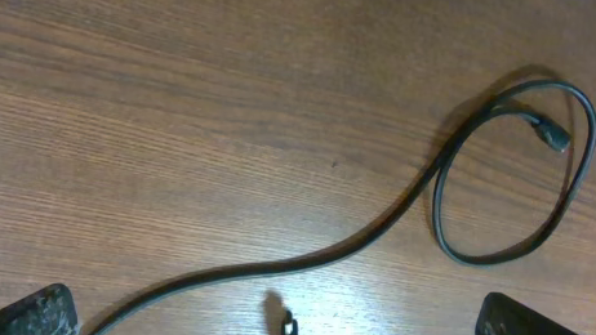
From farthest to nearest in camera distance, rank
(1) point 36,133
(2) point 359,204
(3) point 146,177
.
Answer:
(2) point 359,204
(3) point 146,177
(1) point 36,133

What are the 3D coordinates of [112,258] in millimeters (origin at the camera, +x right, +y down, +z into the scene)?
(-103, 50, 229)

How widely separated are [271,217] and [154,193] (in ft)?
0.235

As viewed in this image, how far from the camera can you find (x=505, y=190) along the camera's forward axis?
0.328m

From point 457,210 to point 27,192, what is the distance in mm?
277

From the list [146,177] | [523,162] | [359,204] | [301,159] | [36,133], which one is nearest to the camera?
[36,133]

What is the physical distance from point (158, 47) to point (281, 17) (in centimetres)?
7.0

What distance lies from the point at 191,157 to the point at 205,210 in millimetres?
33

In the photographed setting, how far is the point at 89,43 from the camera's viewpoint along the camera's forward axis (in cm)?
20.1

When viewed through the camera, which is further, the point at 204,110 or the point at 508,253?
the point at 508,253

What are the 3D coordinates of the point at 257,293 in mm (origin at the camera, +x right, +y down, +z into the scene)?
(-26, 80, 268)

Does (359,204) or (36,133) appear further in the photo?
(359,204)

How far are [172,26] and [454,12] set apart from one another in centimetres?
18.0

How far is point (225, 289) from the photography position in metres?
0.259

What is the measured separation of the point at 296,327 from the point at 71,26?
22.2 cm

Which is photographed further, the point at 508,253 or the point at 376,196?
the point at 508,253

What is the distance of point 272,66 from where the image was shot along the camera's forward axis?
0.778 feet

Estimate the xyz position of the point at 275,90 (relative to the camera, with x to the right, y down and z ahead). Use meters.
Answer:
(-0.013, -0.044, 0.241)

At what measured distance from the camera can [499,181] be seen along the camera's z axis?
0.324 m

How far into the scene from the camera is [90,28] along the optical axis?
0.654ft

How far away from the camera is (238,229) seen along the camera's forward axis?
25.3 cm

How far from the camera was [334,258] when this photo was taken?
284 mm

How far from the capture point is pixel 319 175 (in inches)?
10.42
